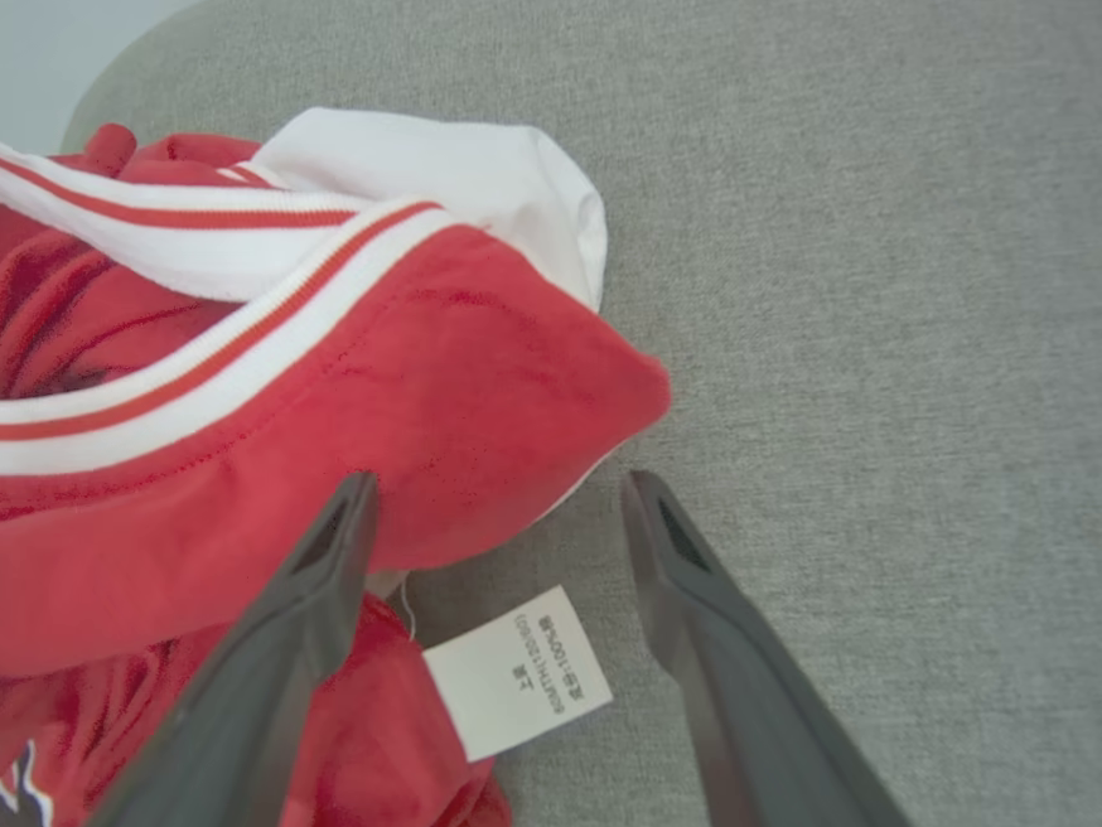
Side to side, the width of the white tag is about 0.03 m.
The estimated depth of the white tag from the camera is 0.12 m.
